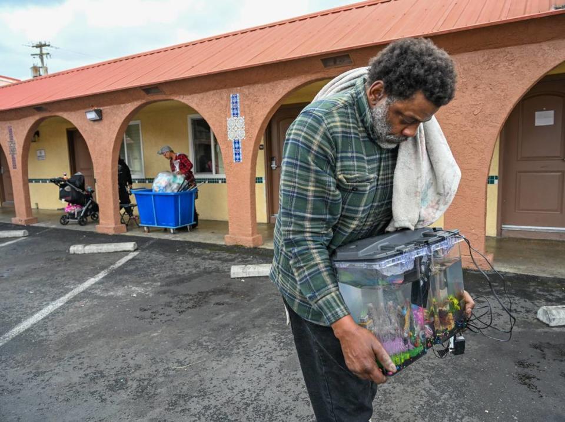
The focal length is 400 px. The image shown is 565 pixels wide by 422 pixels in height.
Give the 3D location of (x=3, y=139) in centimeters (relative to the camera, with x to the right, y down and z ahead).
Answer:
(-700, -178, 1013)

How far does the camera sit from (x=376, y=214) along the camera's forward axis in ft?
5.23

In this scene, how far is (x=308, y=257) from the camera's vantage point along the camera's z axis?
1.40 metres

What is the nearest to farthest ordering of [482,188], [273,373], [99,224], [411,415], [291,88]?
[411,415] → [273,373] → [482,188] → [291,88] → [99,224]

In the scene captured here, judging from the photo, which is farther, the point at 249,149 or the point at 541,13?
the point at 249,149

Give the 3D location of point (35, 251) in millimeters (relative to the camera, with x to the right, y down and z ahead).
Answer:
(-4544, 742, 7422)

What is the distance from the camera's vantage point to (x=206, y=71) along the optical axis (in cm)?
680

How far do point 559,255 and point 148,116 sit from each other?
9.42 metres

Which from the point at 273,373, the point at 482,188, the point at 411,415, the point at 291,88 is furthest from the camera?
the point at 291,88

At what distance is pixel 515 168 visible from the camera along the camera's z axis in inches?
265

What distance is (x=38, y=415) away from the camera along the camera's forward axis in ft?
8.67

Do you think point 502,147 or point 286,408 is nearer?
point 286,408

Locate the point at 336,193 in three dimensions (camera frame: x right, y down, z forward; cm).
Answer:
(19, -6, 138)

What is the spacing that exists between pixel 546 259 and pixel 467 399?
3.83m

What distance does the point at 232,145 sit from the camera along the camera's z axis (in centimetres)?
694

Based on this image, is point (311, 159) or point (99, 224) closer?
point (311, 159)

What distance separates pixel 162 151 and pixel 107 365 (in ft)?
20.4

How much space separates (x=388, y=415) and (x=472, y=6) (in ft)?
17.4

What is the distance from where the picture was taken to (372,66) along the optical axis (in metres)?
1.45

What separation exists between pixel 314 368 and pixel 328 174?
83 cm

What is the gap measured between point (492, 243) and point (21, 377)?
6.50m

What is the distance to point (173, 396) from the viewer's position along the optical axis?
2809 mm

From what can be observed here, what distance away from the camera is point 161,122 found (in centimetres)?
1037
